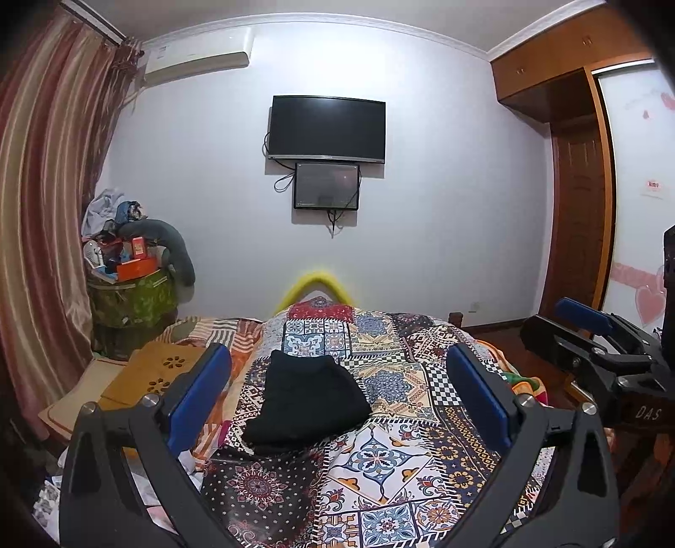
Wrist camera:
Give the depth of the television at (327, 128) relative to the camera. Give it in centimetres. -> 140.8 cm
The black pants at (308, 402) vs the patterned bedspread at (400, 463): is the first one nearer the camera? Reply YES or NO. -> NO
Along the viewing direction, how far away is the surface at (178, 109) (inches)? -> 50.4 in
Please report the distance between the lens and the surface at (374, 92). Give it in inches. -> 56.5 in
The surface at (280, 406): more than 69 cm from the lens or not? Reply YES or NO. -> NO
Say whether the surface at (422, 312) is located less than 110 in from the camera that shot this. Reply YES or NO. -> YES
